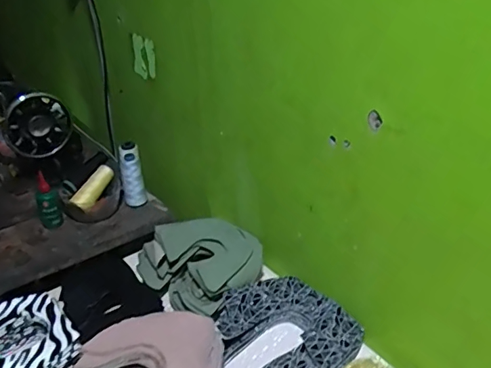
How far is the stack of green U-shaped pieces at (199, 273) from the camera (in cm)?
82.5
